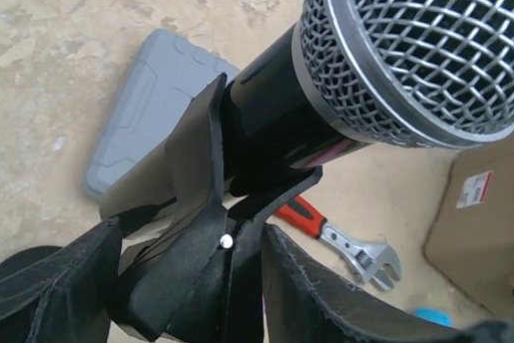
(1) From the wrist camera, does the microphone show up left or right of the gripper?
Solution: right
